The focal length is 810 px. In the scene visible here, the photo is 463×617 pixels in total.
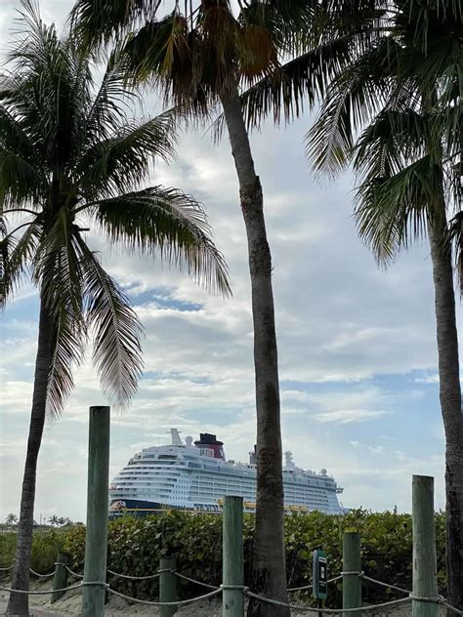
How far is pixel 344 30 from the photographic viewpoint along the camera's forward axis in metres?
11.5

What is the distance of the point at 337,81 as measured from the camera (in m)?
12.3

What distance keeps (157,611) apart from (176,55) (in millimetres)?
8247

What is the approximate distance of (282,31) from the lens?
10.6m

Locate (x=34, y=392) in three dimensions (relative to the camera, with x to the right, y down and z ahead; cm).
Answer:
(-324, 139, 1329)

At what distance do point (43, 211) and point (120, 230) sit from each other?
4.47ft

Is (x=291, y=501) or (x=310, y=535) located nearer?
(x=310, y=535)

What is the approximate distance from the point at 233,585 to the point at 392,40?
7862 millimetres

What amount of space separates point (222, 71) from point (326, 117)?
11.8ft

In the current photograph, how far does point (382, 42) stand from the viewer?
1154 centimetres

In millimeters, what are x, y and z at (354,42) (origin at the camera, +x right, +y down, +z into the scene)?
(1845, -4007, 12148)

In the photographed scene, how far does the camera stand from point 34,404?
520 inches

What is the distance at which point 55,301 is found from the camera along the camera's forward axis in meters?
12.8

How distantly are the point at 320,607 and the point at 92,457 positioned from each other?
2.32m

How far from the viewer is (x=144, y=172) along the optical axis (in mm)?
14375

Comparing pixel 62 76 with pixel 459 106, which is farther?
pixel 62 76

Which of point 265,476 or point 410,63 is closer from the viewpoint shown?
point 265,476

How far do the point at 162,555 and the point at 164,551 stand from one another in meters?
0.08

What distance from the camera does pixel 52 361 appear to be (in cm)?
1519

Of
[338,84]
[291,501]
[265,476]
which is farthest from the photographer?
[291,501]

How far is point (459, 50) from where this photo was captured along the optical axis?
10.1 m

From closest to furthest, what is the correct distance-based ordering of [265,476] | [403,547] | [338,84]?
[265,476] → [403,547] → [338,84]

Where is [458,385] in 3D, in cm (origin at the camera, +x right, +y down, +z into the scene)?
(292, 98, 1036)
